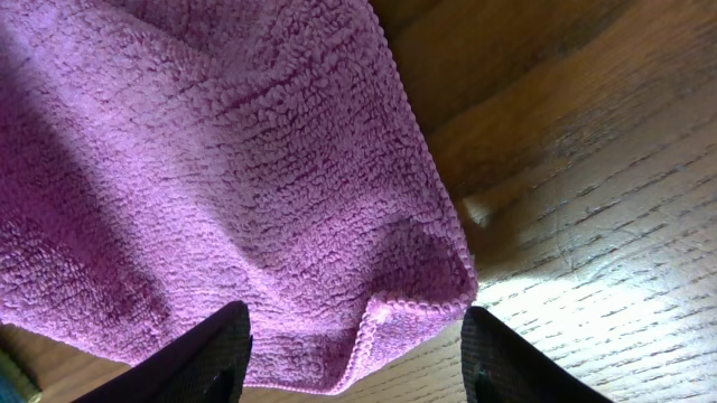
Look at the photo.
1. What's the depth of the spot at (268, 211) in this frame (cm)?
9.8 cm
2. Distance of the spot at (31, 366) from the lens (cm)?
26.5 cm
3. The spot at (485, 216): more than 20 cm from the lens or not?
No
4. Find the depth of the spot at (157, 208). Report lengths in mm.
129 mm
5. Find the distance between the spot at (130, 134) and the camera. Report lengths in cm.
11.3 cm
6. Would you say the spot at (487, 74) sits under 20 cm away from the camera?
Yes
